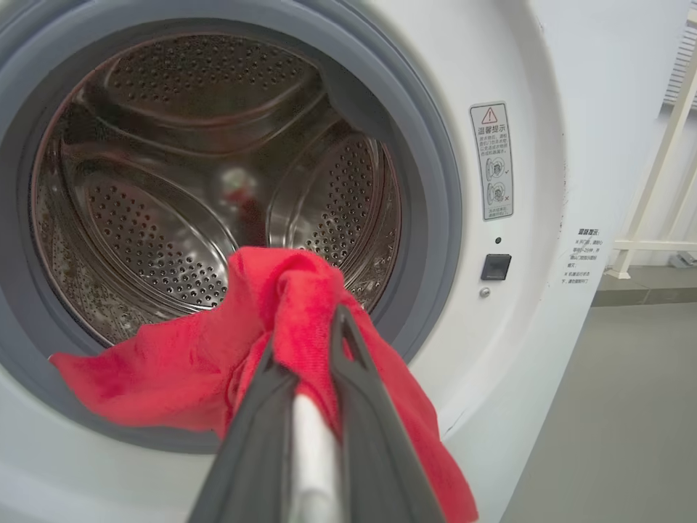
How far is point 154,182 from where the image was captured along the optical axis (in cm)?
53.2

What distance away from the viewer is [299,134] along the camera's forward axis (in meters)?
0.560

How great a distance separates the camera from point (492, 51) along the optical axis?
0.229 m

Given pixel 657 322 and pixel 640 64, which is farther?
pixel 657 322

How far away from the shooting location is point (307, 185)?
0.590 metres

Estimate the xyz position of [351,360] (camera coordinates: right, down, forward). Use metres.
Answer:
(0.001, 0.024, 0.084)

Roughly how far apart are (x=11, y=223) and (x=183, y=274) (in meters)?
0.382

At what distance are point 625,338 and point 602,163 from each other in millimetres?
1273

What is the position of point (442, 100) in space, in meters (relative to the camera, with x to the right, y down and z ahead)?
(0.060, -0.103, 0.235)

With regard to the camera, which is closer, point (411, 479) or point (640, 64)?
point (411, 479)

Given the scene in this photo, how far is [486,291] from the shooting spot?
29.6 centimetres

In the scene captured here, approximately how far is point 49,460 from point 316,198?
1.565ft

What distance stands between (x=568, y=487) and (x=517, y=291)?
23.03 inches

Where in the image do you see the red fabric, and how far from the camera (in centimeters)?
(299,305), 8.7 centimeters

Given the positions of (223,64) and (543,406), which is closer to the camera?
(543,406)

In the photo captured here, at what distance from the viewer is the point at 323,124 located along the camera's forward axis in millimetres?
563

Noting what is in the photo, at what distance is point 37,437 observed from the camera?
0.765ft

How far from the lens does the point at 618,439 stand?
2.531ft
